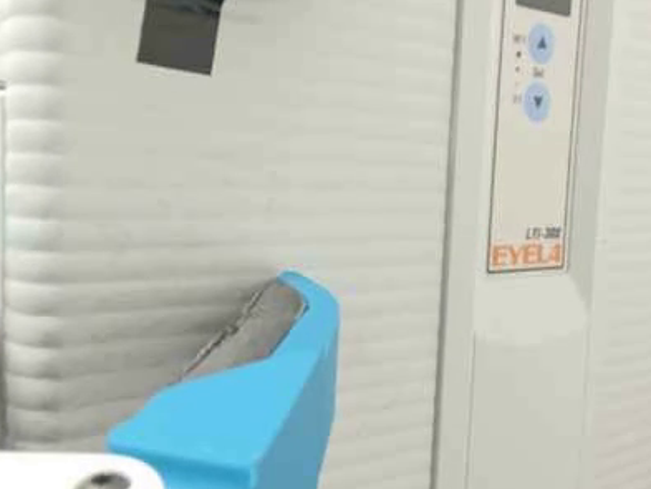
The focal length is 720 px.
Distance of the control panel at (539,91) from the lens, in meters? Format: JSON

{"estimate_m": 0.169}

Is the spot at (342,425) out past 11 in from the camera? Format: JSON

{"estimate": false}

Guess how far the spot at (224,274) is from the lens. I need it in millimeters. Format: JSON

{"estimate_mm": 136}

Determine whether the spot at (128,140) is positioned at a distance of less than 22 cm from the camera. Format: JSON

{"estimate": true}

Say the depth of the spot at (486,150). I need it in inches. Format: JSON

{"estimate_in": 6.4}

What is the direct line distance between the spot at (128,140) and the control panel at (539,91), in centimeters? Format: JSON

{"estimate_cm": 9.7}

